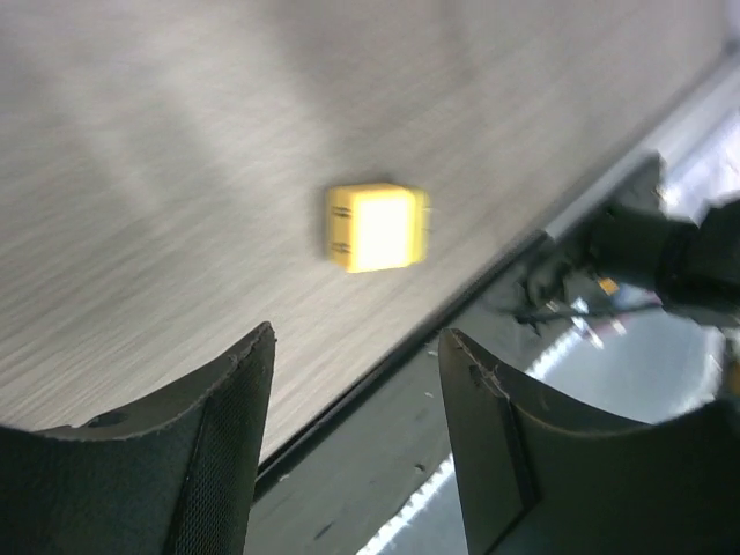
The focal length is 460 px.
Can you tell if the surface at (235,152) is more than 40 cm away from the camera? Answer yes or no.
no

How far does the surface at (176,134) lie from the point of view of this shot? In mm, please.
181 mm

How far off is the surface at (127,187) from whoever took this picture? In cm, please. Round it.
18 cm

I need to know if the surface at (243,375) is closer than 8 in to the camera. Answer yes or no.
yes

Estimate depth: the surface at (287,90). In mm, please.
203 mm

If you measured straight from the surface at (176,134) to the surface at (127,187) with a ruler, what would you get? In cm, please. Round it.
3 cm

